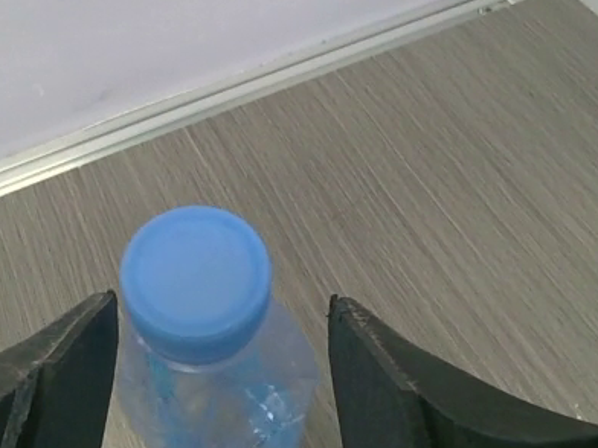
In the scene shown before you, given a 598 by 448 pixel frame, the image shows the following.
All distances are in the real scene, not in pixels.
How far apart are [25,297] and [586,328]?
1.079 ft

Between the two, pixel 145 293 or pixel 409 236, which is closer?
pixel 145 293

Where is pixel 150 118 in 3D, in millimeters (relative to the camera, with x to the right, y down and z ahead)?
(-112, -80, 443)

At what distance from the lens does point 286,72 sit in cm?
46.6

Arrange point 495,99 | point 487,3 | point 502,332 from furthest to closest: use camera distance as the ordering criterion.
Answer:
1. point 487,3
2. point 495,99
3. point 502,332

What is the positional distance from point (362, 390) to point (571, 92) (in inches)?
16.11

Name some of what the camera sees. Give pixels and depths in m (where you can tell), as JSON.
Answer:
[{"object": "blue cap", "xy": [196, 282], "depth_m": 0.118}, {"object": "clear bottle", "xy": [232, 441]}]

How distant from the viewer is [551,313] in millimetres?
361

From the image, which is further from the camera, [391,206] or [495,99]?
[495,99]

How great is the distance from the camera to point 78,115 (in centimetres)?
45.5

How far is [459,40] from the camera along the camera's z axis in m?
0.477

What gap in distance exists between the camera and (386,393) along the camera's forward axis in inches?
3.72

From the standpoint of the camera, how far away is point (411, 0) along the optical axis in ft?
1.772

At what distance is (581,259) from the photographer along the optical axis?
381 mm

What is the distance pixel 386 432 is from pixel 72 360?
5.6 cm

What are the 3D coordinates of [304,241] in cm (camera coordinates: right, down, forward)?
(0.3, 1.1, 37.6)

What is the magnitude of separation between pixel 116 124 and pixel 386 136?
0.200 meters

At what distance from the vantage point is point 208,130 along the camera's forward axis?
0.419 meters
